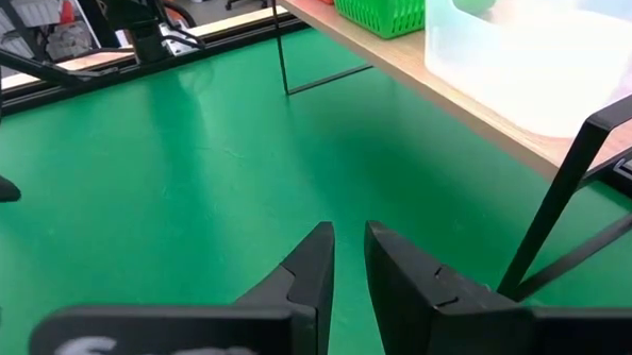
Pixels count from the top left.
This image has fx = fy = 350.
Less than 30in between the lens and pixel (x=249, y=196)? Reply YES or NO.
YES

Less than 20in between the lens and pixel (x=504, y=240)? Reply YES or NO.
YES

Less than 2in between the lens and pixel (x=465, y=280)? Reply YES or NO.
NO

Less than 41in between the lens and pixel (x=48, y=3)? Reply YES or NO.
NO

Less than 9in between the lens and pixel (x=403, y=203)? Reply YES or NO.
NO

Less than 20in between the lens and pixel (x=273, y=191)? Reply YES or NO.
YES

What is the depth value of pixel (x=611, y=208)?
about 13.3in

